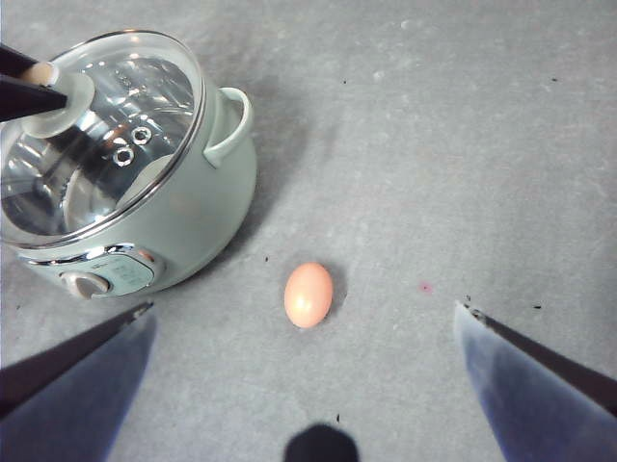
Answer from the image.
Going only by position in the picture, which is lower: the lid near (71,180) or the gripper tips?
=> The gripper tips are lower in the picture.
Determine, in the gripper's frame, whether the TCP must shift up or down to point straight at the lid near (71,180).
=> You'd move down.
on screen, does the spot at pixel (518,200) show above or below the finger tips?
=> The spot at pixel (518,200) appears above the finger tips in the photo.
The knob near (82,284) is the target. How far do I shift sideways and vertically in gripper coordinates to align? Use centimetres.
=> Move 19.7 cm left and 10.4 cm down.
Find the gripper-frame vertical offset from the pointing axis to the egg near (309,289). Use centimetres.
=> Go 11.1 cm down.
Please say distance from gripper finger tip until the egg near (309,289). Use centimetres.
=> Looks like 24.1 cm.
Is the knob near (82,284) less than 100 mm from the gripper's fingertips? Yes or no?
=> no
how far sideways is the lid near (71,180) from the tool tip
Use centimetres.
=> 25.8 cm left or so.
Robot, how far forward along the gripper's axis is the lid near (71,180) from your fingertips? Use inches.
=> About 13.2 in, forward only.
